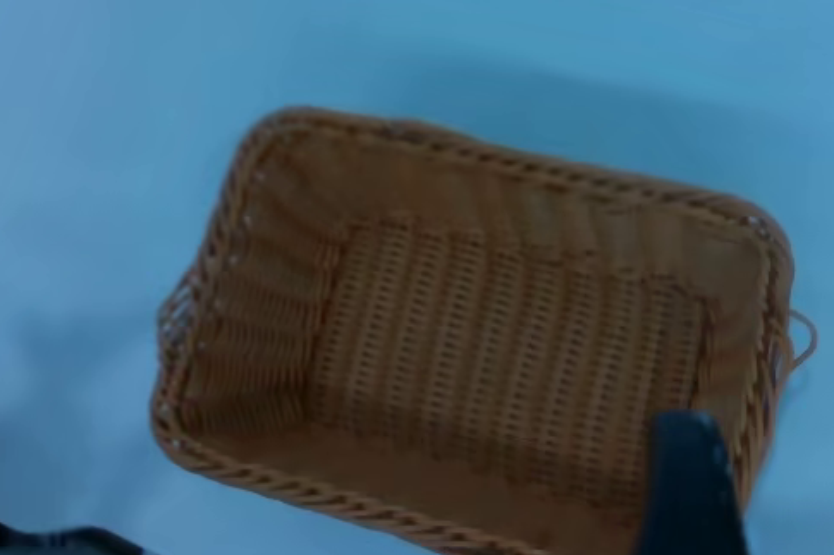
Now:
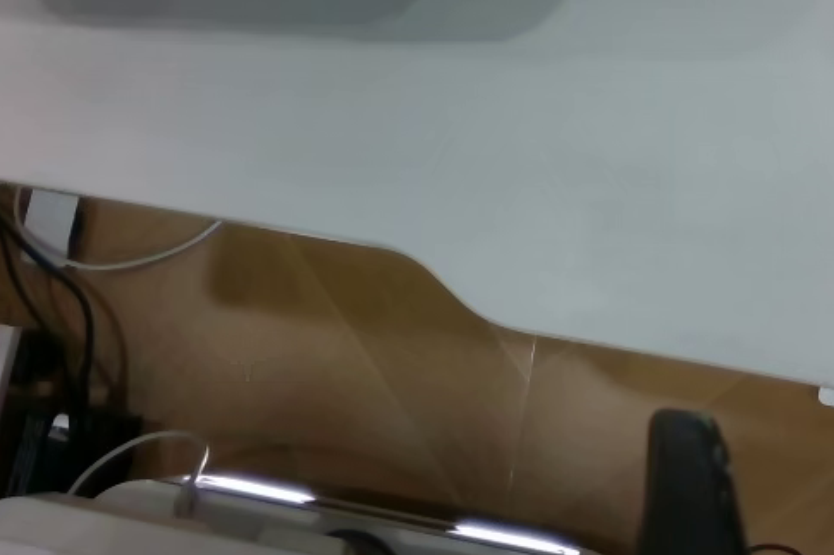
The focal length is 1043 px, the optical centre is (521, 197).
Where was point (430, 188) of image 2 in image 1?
out of view
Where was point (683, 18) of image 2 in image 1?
out of view
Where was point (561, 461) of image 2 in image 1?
out of view
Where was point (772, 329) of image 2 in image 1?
out of view
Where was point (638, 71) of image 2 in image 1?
out of view
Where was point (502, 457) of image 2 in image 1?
out of view
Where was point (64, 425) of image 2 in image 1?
out of view
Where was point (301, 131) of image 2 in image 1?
out of view
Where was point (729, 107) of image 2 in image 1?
out of view
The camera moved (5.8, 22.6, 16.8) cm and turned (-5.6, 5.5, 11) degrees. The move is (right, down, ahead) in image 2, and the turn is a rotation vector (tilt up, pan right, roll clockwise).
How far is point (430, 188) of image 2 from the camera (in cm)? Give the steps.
In image 1: out of view, so can't triangulate
Depth ≈ 44.7 cm
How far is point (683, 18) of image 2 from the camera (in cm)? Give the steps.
In image 1: out of view, so can't triangulate
Depth ≈ 44.1 cm
